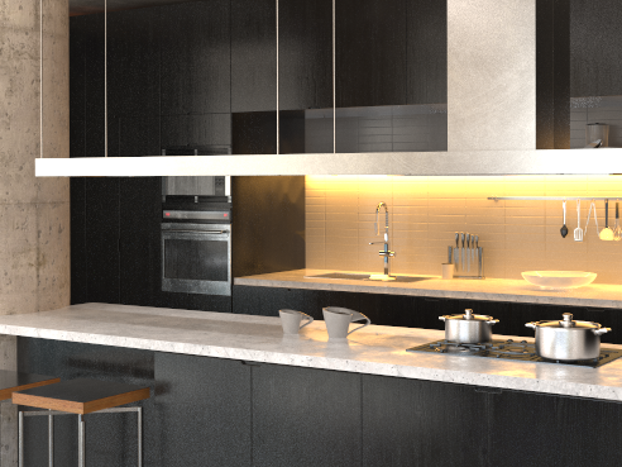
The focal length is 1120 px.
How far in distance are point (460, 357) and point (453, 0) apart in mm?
1458

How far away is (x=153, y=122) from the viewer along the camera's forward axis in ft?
28.3

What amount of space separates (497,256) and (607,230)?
846 millimetres

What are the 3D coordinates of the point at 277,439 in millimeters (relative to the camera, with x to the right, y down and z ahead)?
(-143, 868, 4775)

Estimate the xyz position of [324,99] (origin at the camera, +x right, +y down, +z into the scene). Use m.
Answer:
(0.09, -0.94, 7.80)

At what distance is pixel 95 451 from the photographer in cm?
580

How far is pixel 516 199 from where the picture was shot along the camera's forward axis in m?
8.11

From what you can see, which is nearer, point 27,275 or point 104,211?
point 27,275

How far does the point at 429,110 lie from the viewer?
8118 millimetres

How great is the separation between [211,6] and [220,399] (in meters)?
4.15

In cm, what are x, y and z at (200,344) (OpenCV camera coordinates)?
(-49, 49, 497)

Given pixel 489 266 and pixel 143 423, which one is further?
pixel 489 266

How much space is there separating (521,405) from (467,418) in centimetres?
23

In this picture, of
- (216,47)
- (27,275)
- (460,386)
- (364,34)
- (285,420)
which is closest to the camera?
(460,386)

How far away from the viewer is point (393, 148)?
8663mm

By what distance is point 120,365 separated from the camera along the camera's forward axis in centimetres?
569

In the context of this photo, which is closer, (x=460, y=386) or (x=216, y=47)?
(x=460, y=386)

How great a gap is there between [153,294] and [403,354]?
4322 millimetres

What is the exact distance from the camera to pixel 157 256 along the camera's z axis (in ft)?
28.4

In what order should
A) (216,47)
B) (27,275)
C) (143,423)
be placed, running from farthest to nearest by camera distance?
1. (216,47)
2. (27,275)
3. (143,423)

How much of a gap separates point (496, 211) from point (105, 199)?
3079mm

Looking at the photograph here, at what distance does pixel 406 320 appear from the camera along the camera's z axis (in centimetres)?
753

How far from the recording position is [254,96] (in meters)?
8.12
